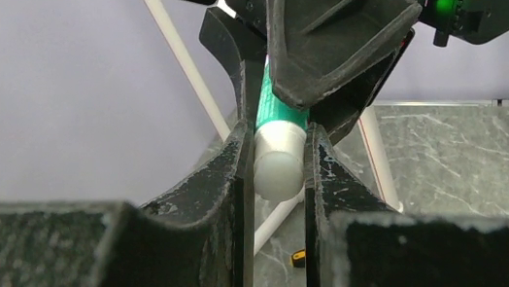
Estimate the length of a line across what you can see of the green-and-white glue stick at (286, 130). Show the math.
True size ~ 1.5 cm
Opposite edges: (257, 129), (305, 132)
Size in the image = sqrt((305 - 257)**2 + (132 - 129)**2) = 48 px
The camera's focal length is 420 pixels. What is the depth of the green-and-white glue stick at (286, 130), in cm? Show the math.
Distance = focal length * true size / size in the image = 420 * 1.5 / 48 = 13.1 cm
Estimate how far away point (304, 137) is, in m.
0.134
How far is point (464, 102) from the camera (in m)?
0.880
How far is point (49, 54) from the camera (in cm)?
66.4
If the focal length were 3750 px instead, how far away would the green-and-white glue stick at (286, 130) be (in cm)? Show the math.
Distance = focal length * true size / size in the image = 3750 * 1.5 / 48 = 117.2 cm
